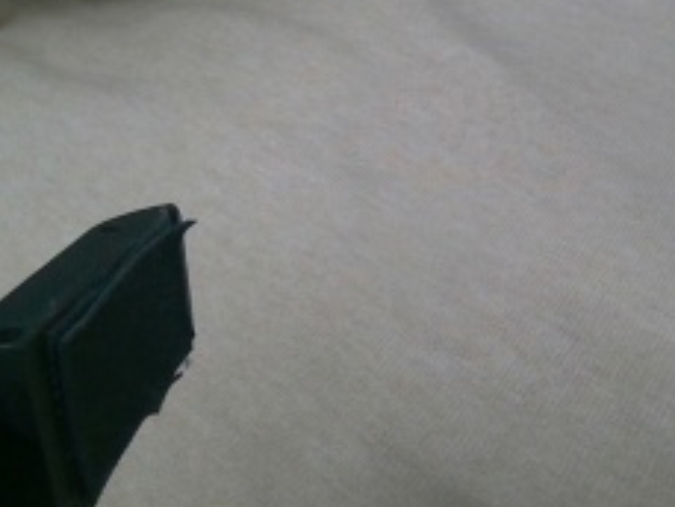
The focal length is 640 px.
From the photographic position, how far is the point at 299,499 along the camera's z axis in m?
0.135

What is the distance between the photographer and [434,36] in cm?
25.0

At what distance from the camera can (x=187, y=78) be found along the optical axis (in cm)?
23.5

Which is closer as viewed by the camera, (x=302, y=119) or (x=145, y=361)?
(x=145, y=361)

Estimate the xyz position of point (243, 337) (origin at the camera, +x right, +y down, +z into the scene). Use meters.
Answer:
(-0.022, 0.020, 0.161)

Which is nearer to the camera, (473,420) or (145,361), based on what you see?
(145,361)

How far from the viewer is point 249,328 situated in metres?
0.163

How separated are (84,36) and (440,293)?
0.590 feet

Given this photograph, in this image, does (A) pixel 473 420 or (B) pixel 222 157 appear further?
(B) pixel 222 157

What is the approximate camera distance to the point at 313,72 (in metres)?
0.235

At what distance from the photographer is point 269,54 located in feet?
0.799

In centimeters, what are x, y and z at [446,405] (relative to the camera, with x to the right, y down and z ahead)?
(2.5, 3.4, 14.5)

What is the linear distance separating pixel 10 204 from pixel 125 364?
0.139 m

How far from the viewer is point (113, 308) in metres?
0.078

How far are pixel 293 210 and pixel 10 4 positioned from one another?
0.547 ft

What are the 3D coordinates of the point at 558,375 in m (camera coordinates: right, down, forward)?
(0.052, 0.029, 0.147)

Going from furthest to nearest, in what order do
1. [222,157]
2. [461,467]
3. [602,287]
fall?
1. [222,157]
2. [602,287]
3. [461,467]

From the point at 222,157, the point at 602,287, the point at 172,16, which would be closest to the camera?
the point at 602,287

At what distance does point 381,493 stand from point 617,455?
0.051 meters

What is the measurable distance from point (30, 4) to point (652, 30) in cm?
25.4

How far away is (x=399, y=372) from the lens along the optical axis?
15.1 centimetres

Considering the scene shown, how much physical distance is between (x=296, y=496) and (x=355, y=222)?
0.251ft

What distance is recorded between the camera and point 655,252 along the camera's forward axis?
168mm
